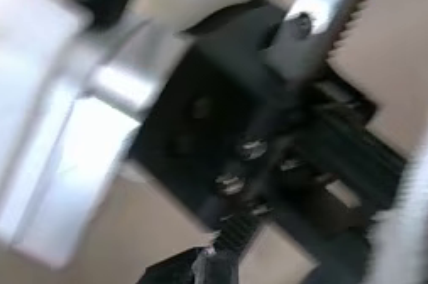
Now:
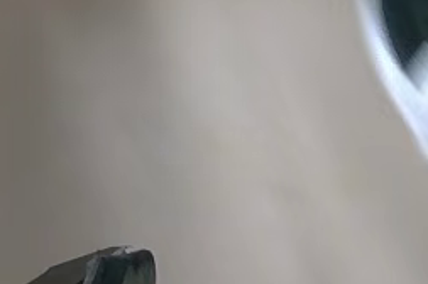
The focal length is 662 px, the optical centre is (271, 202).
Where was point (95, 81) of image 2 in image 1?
out of view
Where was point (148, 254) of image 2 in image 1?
on the gripper
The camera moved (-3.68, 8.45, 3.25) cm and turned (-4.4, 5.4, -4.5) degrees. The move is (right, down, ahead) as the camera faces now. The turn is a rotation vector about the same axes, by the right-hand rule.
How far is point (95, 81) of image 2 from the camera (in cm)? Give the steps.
Same point in image 1: out of view, so can't triangulate
Estimated depth ≈ 18.8 cm
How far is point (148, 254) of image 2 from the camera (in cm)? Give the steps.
Same point in image 1: it moves with the camera, so can't triangulate
Estimated depth ≈ 11.0 cm
